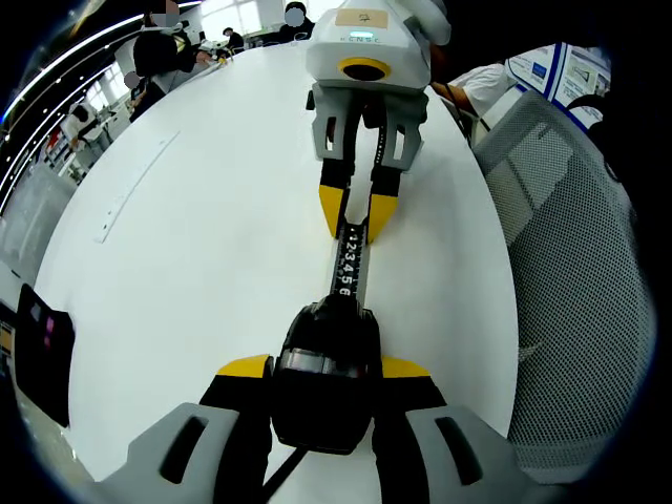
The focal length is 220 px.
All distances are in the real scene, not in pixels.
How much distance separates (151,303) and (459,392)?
0.32 metres

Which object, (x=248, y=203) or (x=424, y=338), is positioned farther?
(x=248, y=203)

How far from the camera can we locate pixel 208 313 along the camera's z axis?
17.6 cm

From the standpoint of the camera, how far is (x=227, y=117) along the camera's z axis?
1.192 feet

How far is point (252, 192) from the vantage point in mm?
242

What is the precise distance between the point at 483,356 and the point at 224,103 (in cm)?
67.8

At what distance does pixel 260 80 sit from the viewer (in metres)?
0.48

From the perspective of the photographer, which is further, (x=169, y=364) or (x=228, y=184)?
(x=228, y=184)

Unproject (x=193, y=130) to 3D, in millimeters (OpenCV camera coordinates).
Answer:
(-297, -270, 357)

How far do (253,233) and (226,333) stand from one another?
0.10 metres

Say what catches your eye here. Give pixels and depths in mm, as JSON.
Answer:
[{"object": "tape measure", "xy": [327, 362], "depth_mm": 75}]

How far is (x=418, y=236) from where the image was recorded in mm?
206

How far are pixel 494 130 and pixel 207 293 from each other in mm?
425

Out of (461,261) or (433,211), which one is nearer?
(461,261)

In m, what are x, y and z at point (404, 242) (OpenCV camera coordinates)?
(0.070, -0.013, 0.204)

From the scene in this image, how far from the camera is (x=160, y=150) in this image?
0.34 meters

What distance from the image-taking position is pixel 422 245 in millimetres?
201

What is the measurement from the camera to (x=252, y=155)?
0.28m
